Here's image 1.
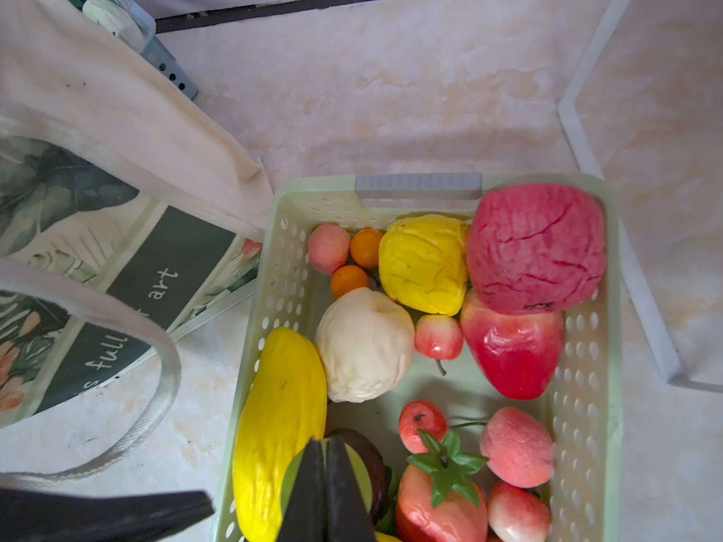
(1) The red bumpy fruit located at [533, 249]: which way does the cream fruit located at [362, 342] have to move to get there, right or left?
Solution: right
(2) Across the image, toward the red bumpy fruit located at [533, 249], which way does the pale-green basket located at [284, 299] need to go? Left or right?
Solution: right
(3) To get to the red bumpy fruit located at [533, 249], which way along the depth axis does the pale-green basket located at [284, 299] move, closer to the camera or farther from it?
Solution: closer
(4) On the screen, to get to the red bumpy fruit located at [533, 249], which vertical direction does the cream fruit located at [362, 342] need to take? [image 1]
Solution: up
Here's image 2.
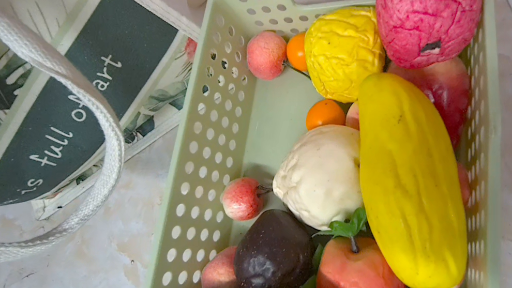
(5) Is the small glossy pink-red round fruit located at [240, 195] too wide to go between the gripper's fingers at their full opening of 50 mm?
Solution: no
